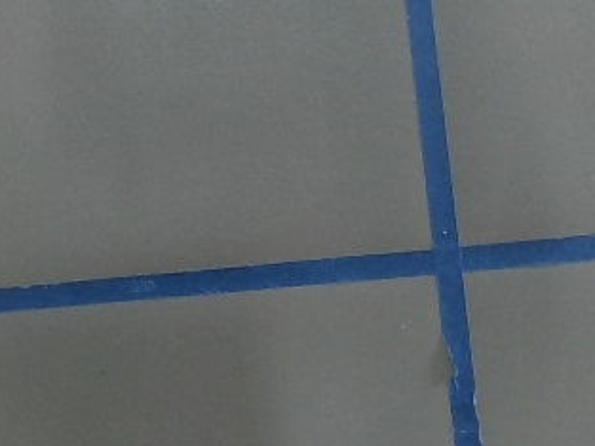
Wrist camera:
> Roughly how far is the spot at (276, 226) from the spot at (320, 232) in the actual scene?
0.7 inches
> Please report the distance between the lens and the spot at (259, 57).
14.0 inches
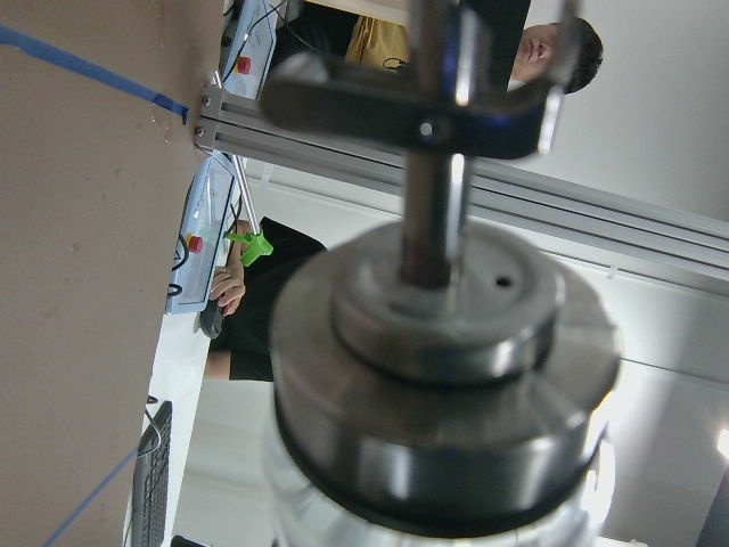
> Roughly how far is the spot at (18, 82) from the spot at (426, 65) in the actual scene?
10.7 inches
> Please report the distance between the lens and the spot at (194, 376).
49.2 inches
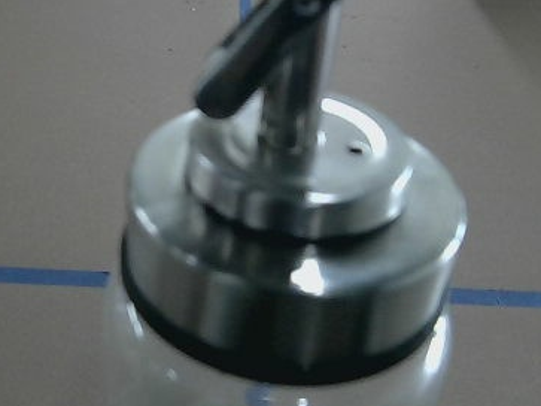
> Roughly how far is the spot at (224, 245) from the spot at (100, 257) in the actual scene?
9.6 inches
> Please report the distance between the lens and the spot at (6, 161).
14.7 inches
